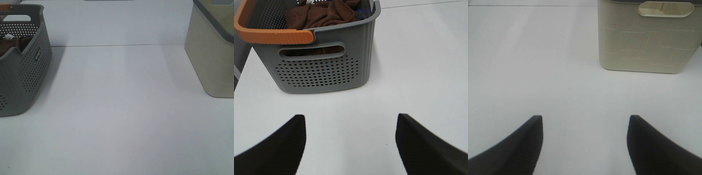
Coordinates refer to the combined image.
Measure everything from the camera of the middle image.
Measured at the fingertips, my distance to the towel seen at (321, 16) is 41.0 centimetres.
